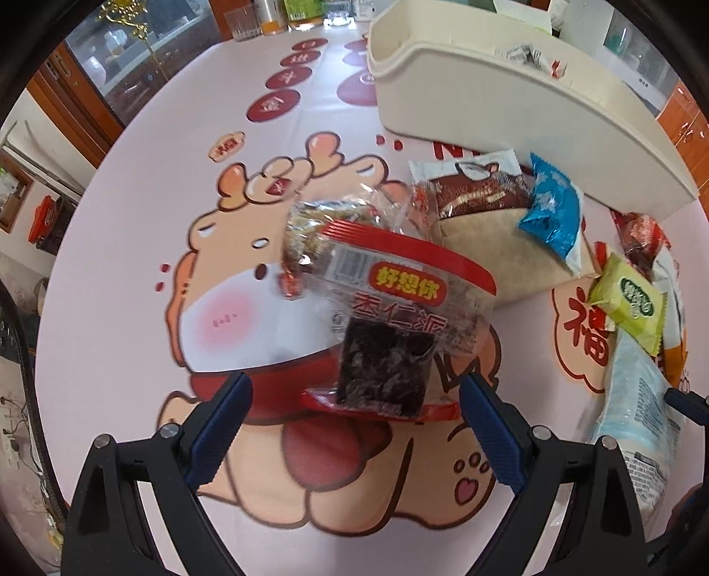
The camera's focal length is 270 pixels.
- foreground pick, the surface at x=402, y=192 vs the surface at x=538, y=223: surface at x=538, y=223
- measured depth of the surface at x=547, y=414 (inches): 4.6
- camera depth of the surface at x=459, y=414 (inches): 4.7
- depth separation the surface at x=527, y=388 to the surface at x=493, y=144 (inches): 1.3
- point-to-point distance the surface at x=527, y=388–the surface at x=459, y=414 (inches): 1.7
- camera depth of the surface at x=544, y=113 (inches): 4.3
